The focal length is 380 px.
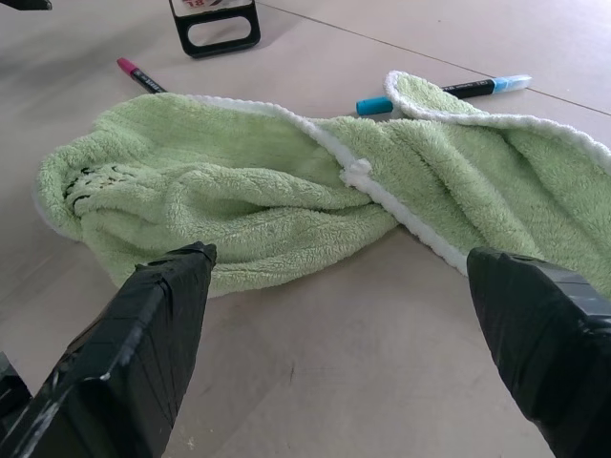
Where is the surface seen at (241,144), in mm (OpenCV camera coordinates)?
(-45, -63, 280)

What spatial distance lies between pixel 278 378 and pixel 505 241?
13.9 cm

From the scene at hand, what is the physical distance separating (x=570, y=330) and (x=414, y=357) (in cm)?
13.7

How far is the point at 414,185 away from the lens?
0.218 metres

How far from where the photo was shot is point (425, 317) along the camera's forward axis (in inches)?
7.87

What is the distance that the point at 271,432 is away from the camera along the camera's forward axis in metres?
0.175

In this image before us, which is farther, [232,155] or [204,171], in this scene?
[232,155]

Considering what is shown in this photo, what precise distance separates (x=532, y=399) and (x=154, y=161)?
0.866 ft

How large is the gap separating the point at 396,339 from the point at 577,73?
11.39 inches

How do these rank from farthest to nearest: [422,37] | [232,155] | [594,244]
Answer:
[422,37]
[232,155]
[594,244]

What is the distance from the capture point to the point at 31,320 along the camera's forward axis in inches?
8.54

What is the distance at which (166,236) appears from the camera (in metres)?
0.200

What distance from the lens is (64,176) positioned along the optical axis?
0.236 metres

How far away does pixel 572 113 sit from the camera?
28.5 centimetres

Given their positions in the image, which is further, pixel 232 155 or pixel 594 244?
pixel 232 155

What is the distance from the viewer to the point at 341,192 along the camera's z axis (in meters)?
0.217

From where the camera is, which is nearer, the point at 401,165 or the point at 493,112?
the point at 401,165

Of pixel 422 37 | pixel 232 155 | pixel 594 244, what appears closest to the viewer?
pixel 594 244

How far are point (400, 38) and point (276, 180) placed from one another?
10.05 inches

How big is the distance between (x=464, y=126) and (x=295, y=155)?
0.104 meters

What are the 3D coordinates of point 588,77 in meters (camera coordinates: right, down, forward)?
(0.239, -0.126, 0.311)

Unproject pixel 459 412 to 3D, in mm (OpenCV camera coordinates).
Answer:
(72, 85, 171)

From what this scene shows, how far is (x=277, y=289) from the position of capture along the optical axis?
0.210m
